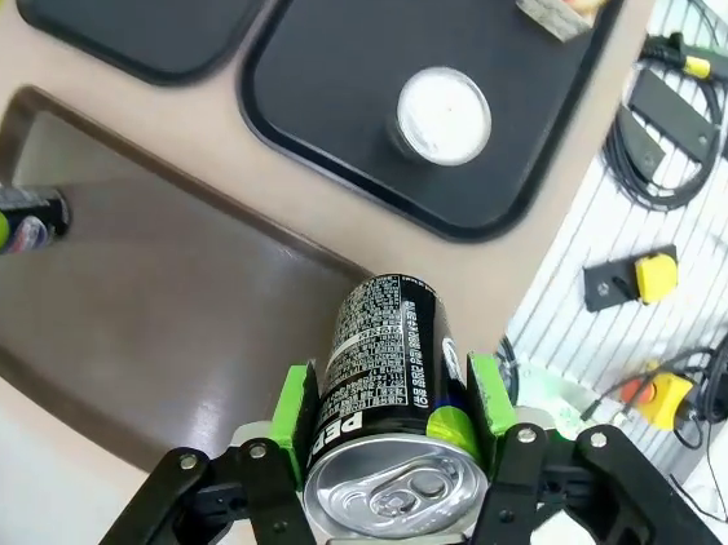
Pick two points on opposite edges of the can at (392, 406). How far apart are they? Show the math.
Physical size ~ 4.0 cm
Edges: (320, 406), (466, 406)
Size in the image = 466 - 320 = 146 px
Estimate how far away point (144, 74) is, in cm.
33.2
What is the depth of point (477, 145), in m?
0.267
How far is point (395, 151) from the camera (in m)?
0.374
